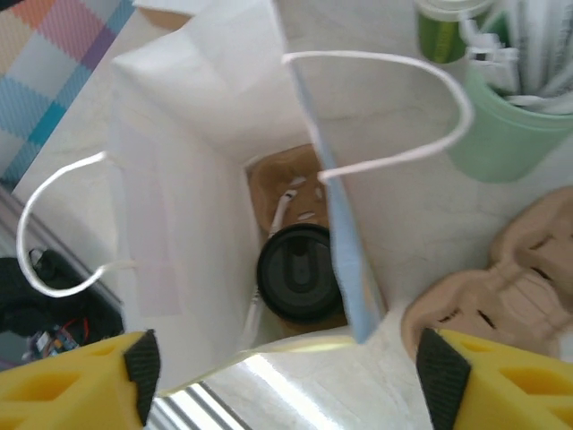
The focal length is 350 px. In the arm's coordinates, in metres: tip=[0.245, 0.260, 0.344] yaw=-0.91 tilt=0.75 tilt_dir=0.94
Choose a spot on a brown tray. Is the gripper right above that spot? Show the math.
Brown tray: pixel (278, 179)
Spot straight below the gripper: (326, 331)
Offset right in the image ≈ -0.090 m
Offset up in the image ≈ 0.170 m
Image right, in the arm's axes = (cos(yaw), sin(yaw)) = (cos(-0.91), sin(-0.91)) = (0.614, -0.790)
Image up, in the arm's axes = (-sin(yaw), cos(yaw)) = (0.790, 0.614)
Move = offset right * image right + offset up * image up = -0.090 * (0.614, -0.790) + 0.170 * (0.790, 0.614) = (0.079, 0.175) m
Target = tip + move = (0.245, 0.260) + (0.079, 0.175) = (0.324, 0.435) m
Distance to move = sqrt(0.079^2 + 0.175^2) = 0.192 m
Lined up (within 0.02 m)? 0.192 >= 0.02, so no
